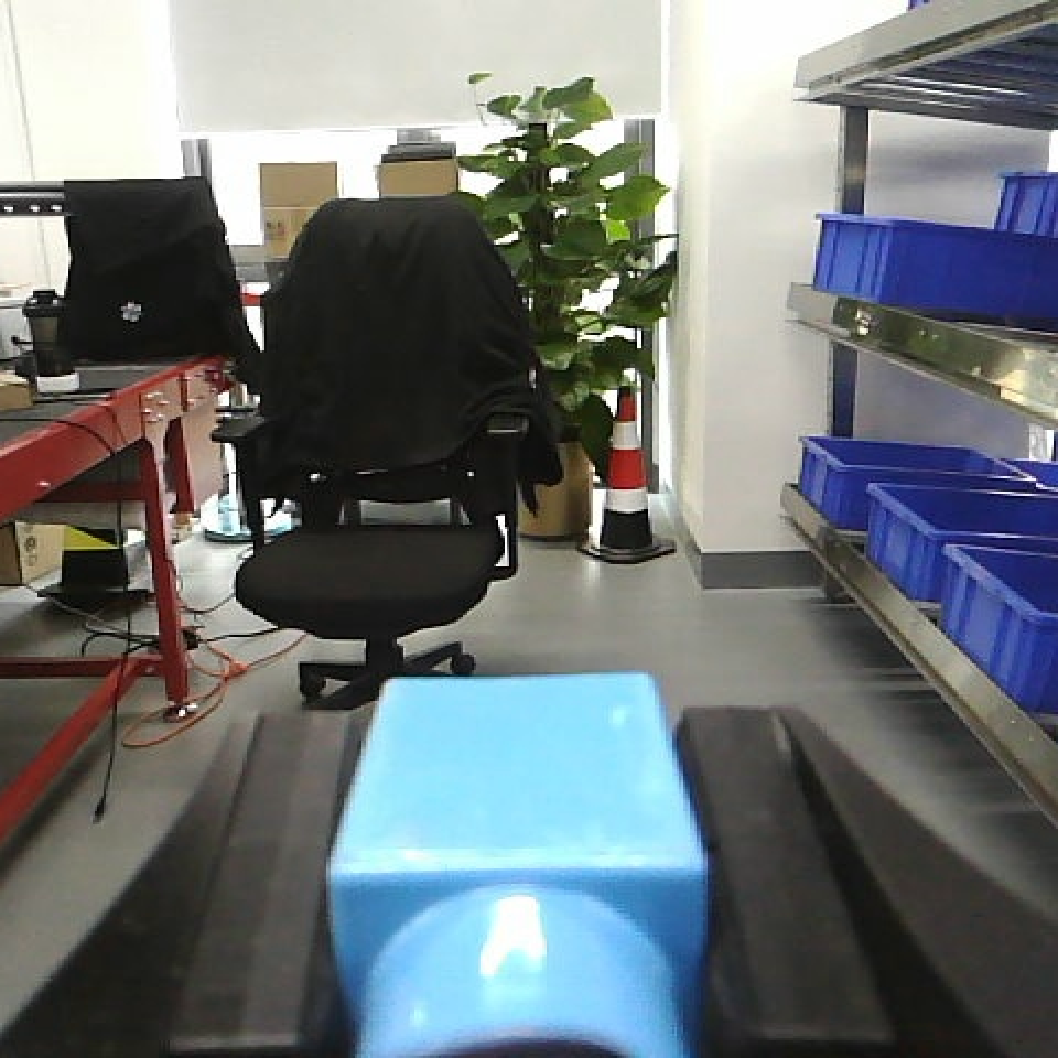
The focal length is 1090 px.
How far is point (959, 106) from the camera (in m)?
2.504
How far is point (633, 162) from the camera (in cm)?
314.3
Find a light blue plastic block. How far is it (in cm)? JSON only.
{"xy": [519, 860], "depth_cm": 8.0}
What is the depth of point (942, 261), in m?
2.122
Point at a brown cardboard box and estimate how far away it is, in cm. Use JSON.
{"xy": [435, 175], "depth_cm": 327.6}
